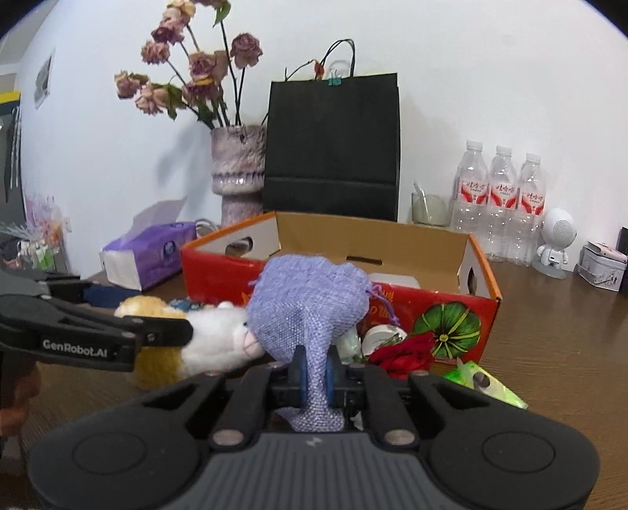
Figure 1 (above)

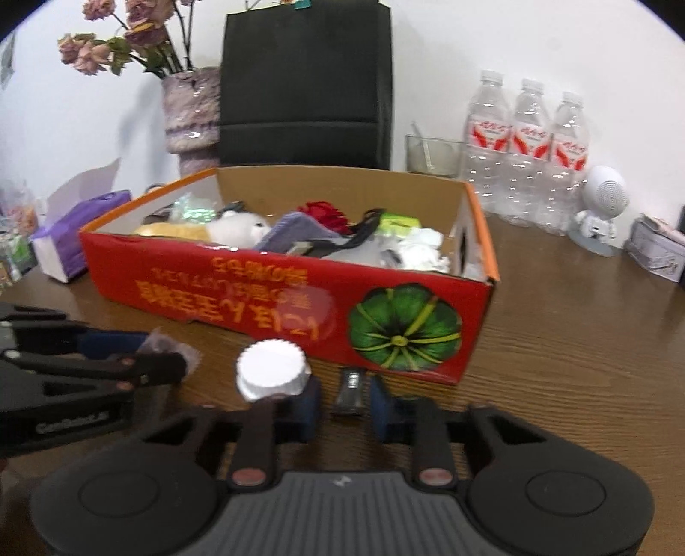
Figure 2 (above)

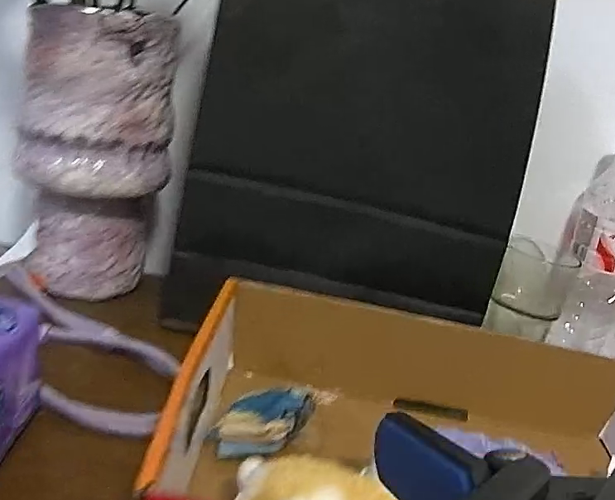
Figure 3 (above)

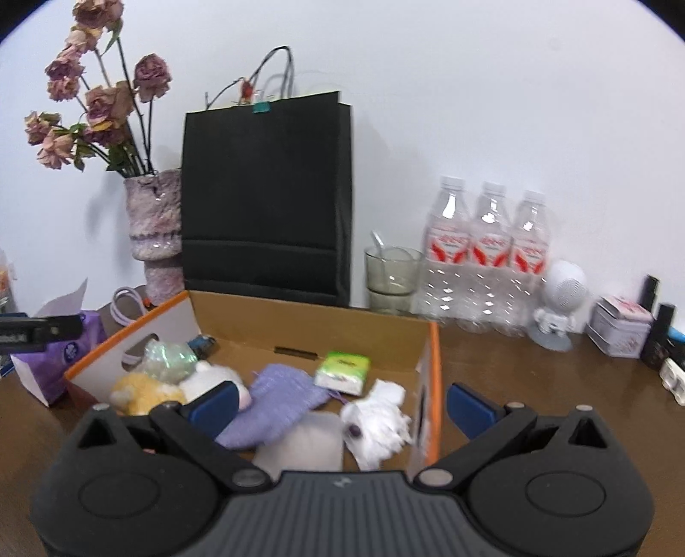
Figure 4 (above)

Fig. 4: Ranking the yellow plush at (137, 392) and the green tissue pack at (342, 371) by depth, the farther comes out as the green tissue pack.
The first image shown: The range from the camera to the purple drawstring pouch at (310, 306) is 14.4 centimeters.
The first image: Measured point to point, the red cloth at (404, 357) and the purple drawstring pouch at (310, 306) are 9.3 centimeters apart.
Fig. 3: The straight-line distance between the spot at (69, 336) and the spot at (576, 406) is 39.7 centimeters.
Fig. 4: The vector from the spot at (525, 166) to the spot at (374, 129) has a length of 24.3 centimeters.
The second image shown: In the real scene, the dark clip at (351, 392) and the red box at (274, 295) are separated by 6.7 centimeters, point to point.
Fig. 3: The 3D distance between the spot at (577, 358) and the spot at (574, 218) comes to 19.4 centimeters.
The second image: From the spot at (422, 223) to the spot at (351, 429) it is 26.6 centimeters.
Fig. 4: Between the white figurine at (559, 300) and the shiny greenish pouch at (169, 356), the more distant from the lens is the white figurine.
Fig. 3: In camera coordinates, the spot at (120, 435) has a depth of 34.3 centimeters.
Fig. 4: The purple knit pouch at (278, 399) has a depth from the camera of 27.9 centimeters.
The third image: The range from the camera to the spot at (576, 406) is 45.0 centimeters.
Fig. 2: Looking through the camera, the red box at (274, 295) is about 17.3 centimeters away.
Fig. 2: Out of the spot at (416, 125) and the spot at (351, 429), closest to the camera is the spot at (351, 429).
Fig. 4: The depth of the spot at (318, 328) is 38.8 centimeters.
